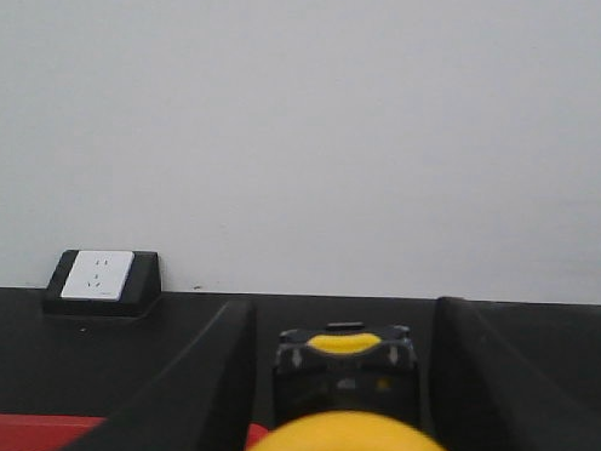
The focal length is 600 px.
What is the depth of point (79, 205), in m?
0.941
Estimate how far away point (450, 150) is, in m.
0.878
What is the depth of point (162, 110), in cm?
87.7
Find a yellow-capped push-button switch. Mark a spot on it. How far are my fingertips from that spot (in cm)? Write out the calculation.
Where the fingertips would meet: at (346, 343), depth ≈ 12.0 cm
Yellow-capped push-button switch: at (330, 343), depth ≈ 10.8 cm
Ahead = object depth − fingertip depth = 10.8 − 12.0 = -1.2 cm
Right of the fingertips ≈ -0.3 cm
Down from the fingertips ≈ -0.3 cm
Total distance = √(ahead² + right² + down²) = √((-1.2)² + (-0.3)² + (-0.3)²) = 1.3 cm
